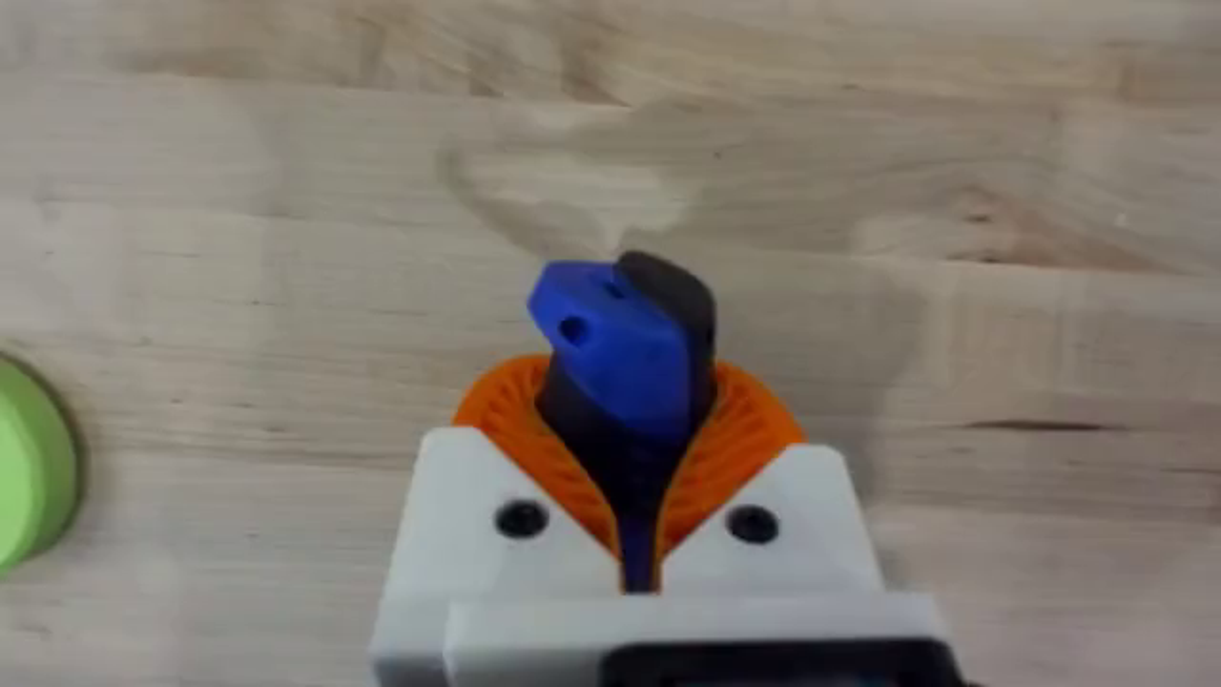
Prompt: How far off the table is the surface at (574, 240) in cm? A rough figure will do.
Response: It's 0 cm up.

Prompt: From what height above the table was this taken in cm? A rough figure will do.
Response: It's 26 cm up.

